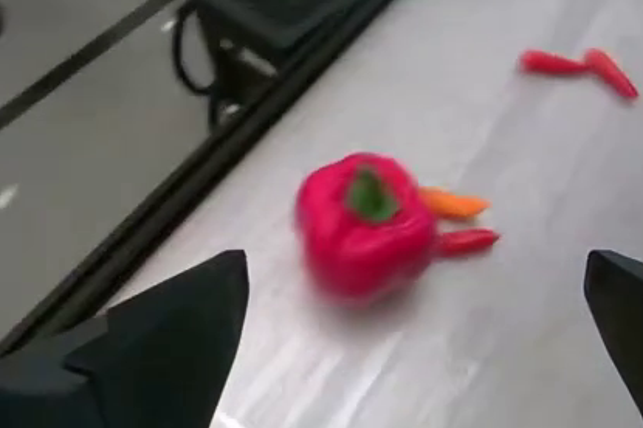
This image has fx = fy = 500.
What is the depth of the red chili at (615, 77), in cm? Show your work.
Real span ≈ 5.5 cm
Edges: (587, 50), (636, 98)
Span in pixels = √((636 - 587)² + (98 - 50)²) = 69 px
Distance = focal length × real span / span in pixels = 500 × 5.5 / 69 = 39.9 cm
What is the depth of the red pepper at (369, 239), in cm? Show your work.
Real span ≈ 6.9 cm
Edges: (334, 163), (392, 287)
Span in pixels = √((392 - 334)² + (287 - 163)²) = 137 px
Distance = focal length × real span / span in pixels = 500 × 6.9 / 137 = 25.2 cm
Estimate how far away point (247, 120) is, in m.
0.352
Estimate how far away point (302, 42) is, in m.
0.808
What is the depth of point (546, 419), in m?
0.268
